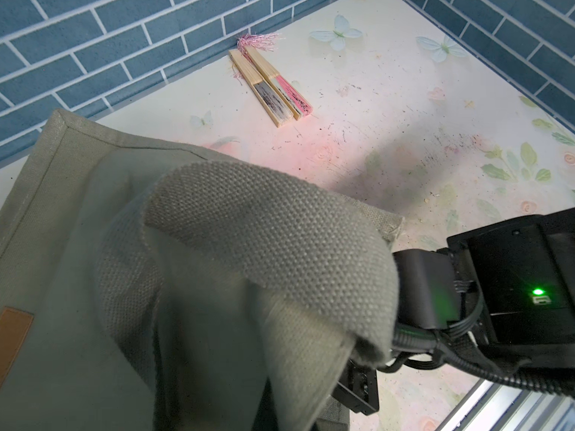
Which is nearer in depth, the surface at 64,51 or the surface at 501,255?
=> the surface at 501,255
Is the gap between the camera and the surface at 321,137 smaller than 200 millimetres? True or false?
=> false
The surface at 367,14 closer than 300 millimetres to the lens? True or false?
=> false
How far back from the lens is the surface at 346,68 in mm?
=> 560 millimetres
If I'm looking through this camera, how far away is the surface at 186,129 in mm?
=> 478 millimetres
